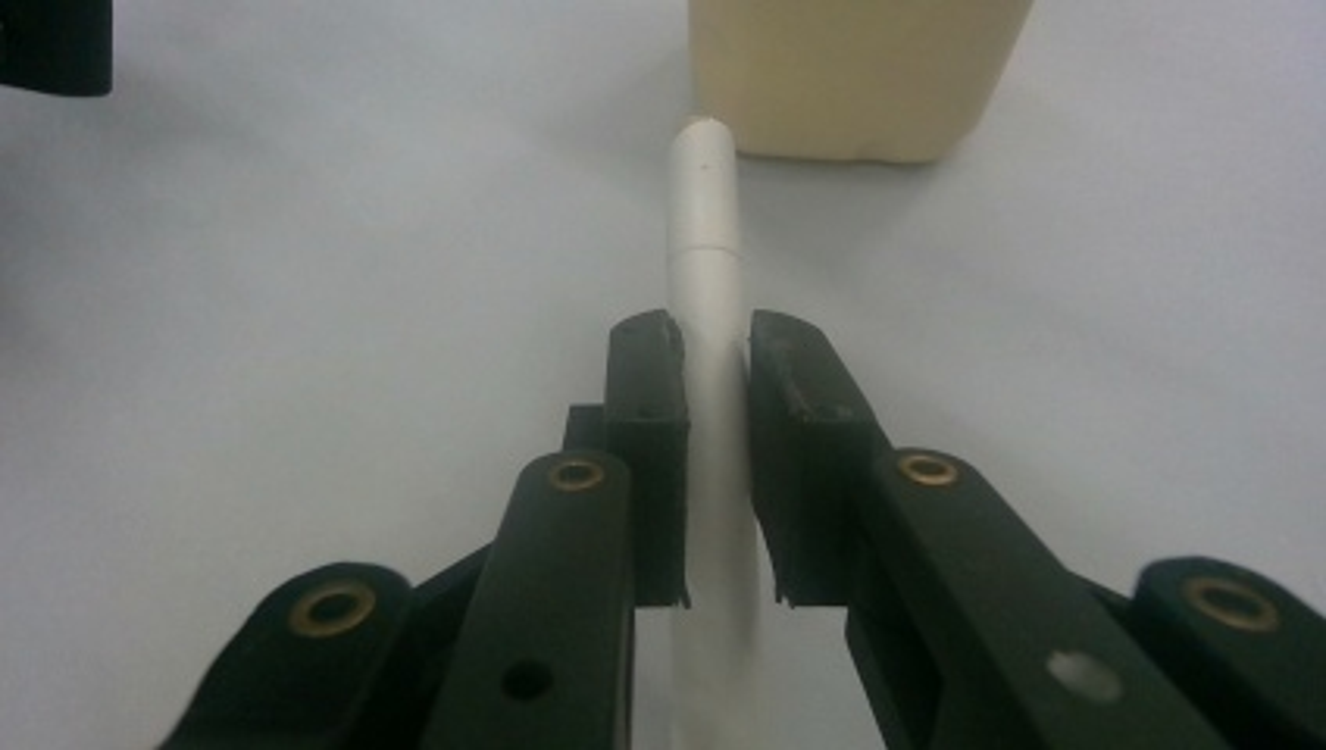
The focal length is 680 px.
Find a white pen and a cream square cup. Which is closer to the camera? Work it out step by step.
White pen: at (702, 220), depth ~ 10.2 cm
Cream square cup: at (858, 73), depth ~ 16.8 cm
Compare the depths: 10.2 < 16.8
Closer to the camera: white pen
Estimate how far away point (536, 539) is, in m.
0.06
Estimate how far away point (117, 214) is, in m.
0.21
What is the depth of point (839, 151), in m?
0.19
